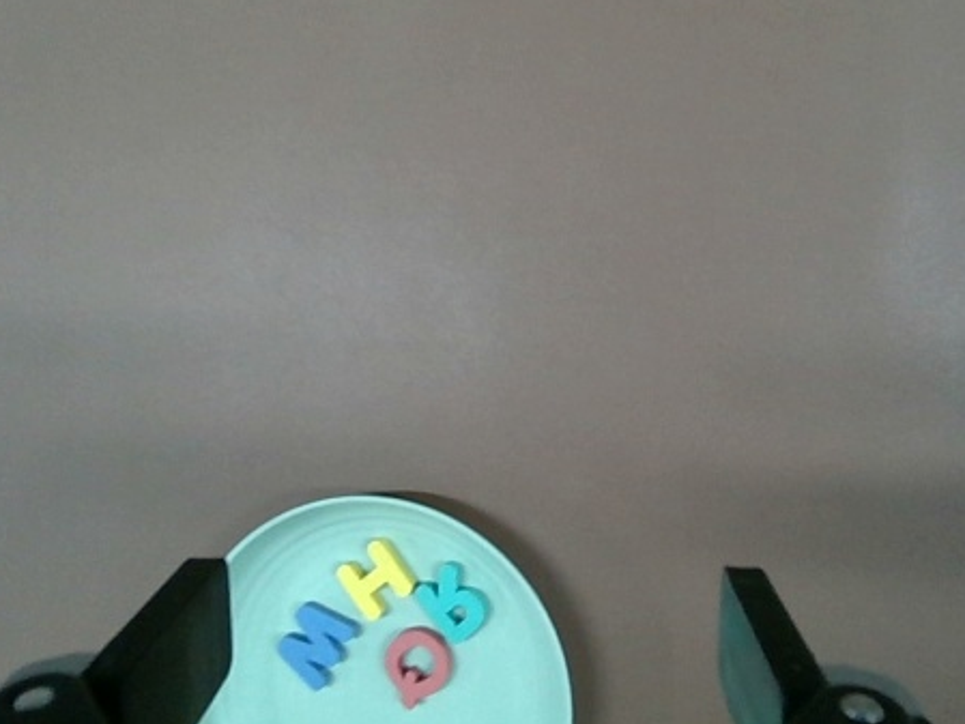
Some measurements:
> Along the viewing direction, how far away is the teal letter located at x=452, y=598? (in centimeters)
The depth of the teal letter located at x=452, y=598 is 41.6 cm.
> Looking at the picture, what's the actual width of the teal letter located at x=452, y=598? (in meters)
The breadth of the teal letter located at x=452, y=598 is about 0.028 m.
